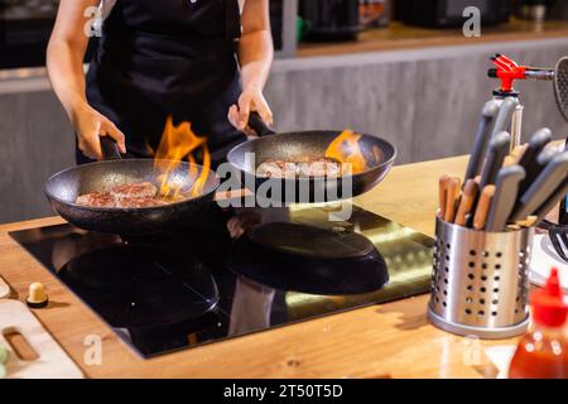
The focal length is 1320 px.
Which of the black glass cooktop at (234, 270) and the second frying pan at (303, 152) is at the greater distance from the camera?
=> second frying pan
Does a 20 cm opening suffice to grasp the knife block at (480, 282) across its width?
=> yes
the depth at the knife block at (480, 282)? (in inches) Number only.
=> 68.3
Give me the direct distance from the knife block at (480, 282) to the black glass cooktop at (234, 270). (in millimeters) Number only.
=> 401
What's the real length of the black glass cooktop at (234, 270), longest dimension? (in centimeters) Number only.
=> 58.6
